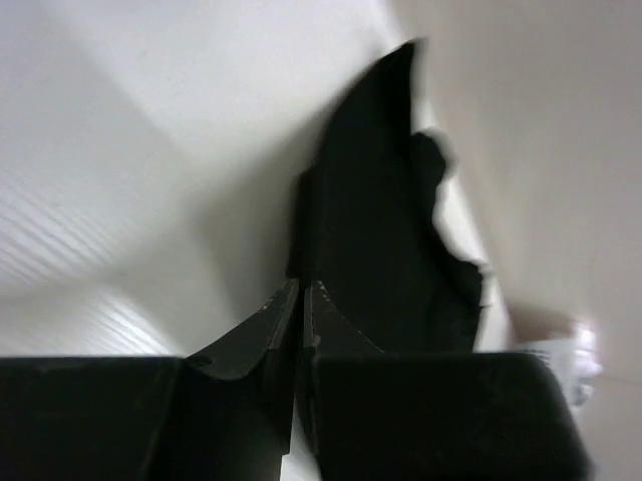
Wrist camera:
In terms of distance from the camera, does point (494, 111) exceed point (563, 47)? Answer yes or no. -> yes
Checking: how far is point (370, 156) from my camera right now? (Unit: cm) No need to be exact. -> 31 cm
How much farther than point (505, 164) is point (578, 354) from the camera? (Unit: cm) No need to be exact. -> 22 cm
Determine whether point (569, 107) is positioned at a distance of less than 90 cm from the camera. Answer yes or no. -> yes
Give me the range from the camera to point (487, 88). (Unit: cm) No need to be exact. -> 41 cm
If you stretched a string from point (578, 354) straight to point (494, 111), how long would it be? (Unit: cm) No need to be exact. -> 52 cm
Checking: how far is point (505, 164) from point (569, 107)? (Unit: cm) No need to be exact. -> 10 cm
